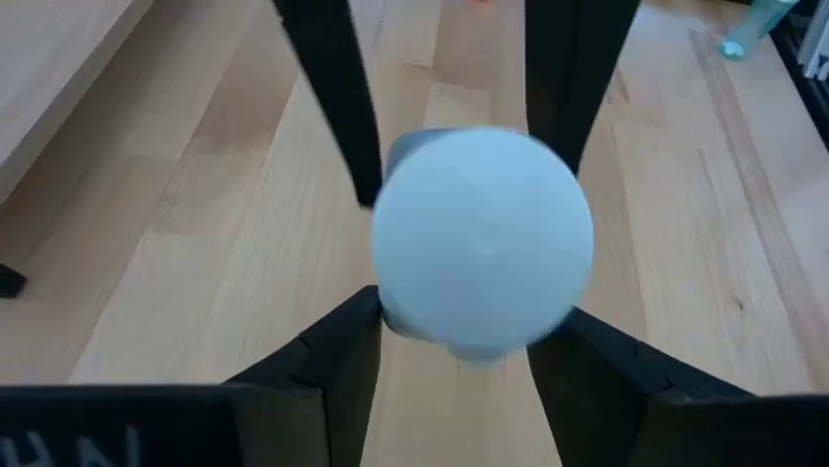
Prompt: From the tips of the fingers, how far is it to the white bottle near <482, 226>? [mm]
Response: 44 mm

